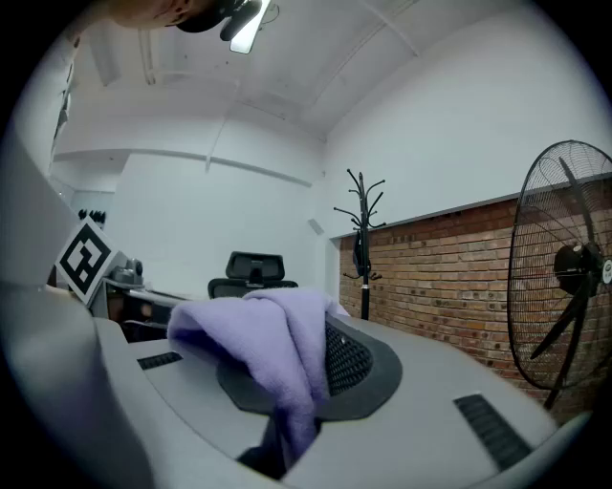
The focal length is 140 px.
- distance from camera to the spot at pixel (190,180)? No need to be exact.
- 1.1 metres or so.
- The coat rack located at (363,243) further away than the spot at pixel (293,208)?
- no
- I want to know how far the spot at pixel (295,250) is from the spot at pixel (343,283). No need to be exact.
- Just about 0.7 metres.
